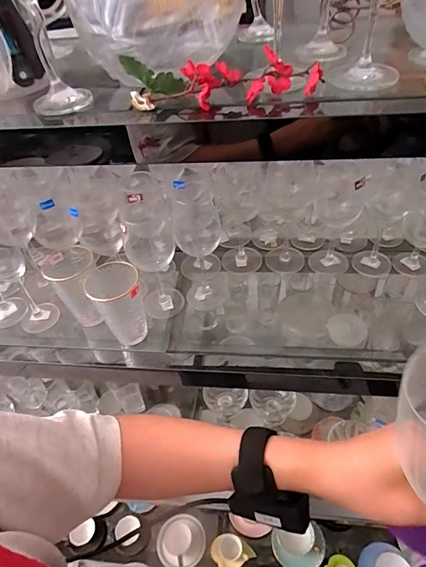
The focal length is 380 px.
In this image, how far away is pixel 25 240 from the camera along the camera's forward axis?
667 millimetres

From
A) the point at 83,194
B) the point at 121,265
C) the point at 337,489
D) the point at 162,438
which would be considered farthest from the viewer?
the point at 83,194

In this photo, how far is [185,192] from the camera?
73.5cm

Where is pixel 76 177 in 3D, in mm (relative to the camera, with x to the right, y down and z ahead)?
(-268, -209, 755)

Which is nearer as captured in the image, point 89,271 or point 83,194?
point 89,271

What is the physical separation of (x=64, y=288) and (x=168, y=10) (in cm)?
40.7

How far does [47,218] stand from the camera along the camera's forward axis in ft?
2.495

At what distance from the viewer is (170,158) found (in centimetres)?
68.2

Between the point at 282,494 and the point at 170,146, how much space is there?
55.6 cm

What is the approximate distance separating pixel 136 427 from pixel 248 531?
3.331 feet

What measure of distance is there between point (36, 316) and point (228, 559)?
0.877m

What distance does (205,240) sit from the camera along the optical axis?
67.8cm

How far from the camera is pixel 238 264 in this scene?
752 millimetres

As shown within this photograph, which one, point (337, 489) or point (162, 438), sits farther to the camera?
point (162, 438)

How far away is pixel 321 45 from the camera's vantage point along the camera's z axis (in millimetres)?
527

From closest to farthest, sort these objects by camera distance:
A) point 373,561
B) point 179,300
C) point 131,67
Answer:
point 131,67 < point 179,300 < point 373,561

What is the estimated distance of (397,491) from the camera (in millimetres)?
260

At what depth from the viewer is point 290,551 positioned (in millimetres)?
1070

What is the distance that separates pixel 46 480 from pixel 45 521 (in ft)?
0.122

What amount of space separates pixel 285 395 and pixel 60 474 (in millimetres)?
638

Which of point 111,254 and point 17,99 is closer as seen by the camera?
point 17,99

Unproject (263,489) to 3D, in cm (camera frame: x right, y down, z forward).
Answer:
(4.0, 16.4, 30.7)

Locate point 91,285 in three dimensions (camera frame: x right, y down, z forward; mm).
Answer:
(-190, 2, 601)
